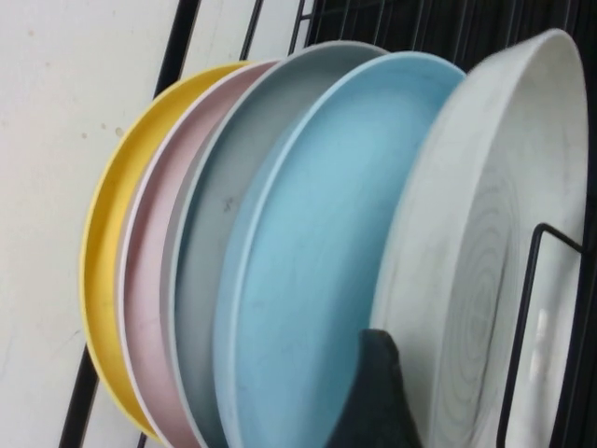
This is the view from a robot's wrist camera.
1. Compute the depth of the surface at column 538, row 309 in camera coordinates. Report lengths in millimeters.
272 millimeters
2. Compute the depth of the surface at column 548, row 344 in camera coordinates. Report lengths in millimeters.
280 millimeters
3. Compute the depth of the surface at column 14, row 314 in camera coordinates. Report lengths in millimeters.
275 millimeters
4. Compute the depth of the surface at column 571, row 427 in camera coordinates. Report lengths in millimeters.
284 millimeters
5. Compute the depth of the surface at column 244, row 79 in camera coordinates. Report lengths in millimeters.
242 millimeters
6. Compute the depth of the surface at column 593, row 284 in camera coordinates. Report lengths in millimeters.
288 millimeters
